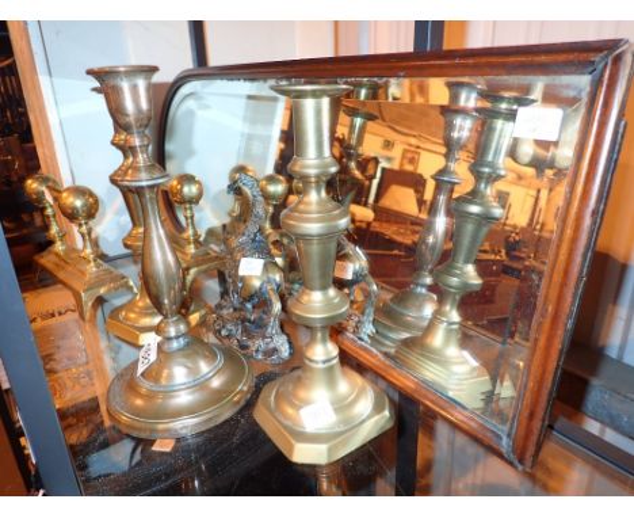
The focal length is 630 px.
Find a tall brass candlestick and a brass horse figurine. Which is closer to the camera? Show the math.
Tall brass candlestick: pixel (321, 383), depth ≈ 46.4 cm
Brass horse figurine: pixel (252, 284), depth ≈ 56.9 cm
Depths: 46.4 < 56.9
Closer: tall brass candlestick
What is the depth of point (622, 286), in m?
0.617
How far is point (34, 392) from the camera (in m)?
0.382
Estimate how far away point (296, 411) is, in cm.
46.3
